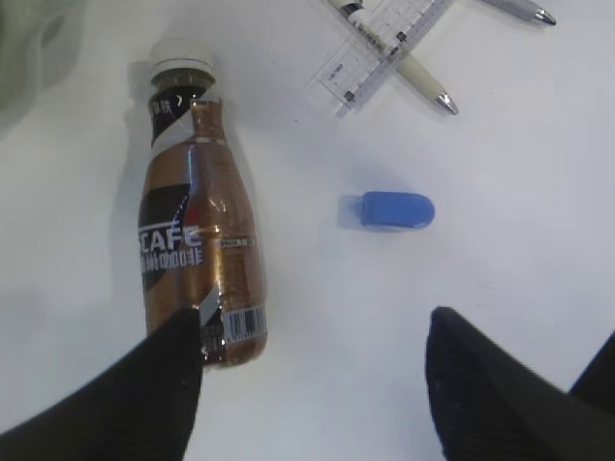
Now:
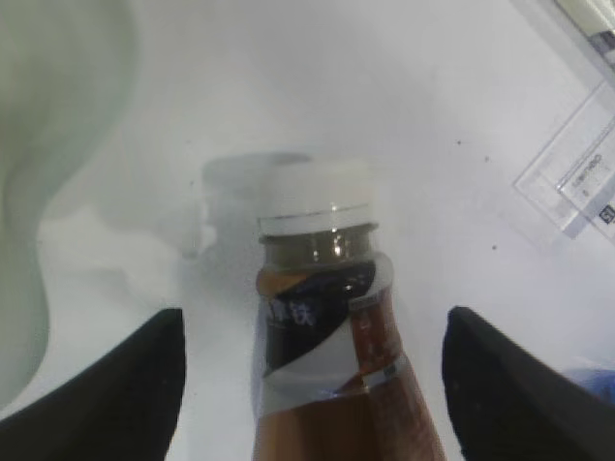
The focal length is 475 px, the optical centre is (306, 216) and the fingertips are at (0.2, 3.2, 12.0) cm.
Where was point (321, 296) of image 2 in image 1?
[175, 97]
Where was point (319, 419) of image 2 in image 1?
[172, 154]
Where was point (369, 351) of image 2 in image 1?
[201, 126]
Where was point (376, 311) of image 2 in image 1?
[207, 111]
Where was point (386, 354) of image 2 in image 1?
[211, 132]
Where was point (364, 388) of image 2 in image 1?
[196, 141]
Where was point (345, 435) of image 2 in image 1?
[184, 159]
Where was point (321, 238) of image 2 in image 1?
[179, 72]
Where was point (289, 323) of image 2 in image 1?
[161, 114]
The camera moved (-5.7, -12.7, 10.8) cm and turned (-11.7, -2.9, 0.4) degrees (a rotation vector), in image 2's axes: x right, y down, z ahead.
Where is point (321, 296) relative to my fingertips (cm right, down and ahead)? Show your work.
Match in image 1: (175, 97)
Lens distortion: small
Without the rotation = (175, 97) rotated by (11.7, 2.9, -0.4) degrees = (190, -10)
Shift in y = -10 - 296 = -306 px
Pixels from centre = -10 - 216 = -226 px
Depth = (focal length · move down - pixels from centre · move ahead) / shift = (475 · (-12.7) - (-226) · 10.8) / (-306) = (-6032.5 - (-2440.8)) / (-306) = -3591.7 / (-306) = 11.7 cm
Right of the camera = (x - centre x) · depth / focal length = (321 - 306) · 11.7 / 475 = 0.4 cm
Down from the camera = (y - centre y) · depth / focal length = (296 - 216) · 11.7 / 475 = 2.0 cm
From the fingertips = (right, down, depth) - fingertips = (0.4, 2.0, 11.7) - (0.2, 3.2, 12.0) = (0.2, -1.2, -0.3) cm
If I closed now, would that point be between the fingertips? maybe
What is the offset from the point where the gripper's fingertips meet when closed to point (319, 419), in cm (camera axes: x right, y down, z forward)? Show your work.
Match in image 1: (172, 154)
Lens distortion: small
Without the rotation = (172, 154) rotated by (11.7, 2.9, -0.4) degrees = (191, 54)
Shift in y = 54 - 419 = -365 px
Pixels from centre = 54 - 216 = -162 px
Depth = (focal length · move down - pixels from centre · move ahead) / shift = (475 · (-12.7) - (-162) · 10.8) / (-365) = (-6032.5 - (-1749.6)) / (-365) = -4282.9 / (-365) = 11.7 cm
Right of the camera = (x - centre x) · depth / focal length = (319 - 306) · 11.7 / 475 = 0.3 cm
Down from the camera = (y - centre y) · depth / focal length = (419 - 216) · 11.7 / 475 = 5.0 cm
From the fingertips = (right, down, depth) - fingertips = (0.3, 5.0, 11.7) - (0.2, 3.2, 12.0) = (0.1, 1.8, -0.3) cm
If I closed now, would that point be between the fingertips? maybe
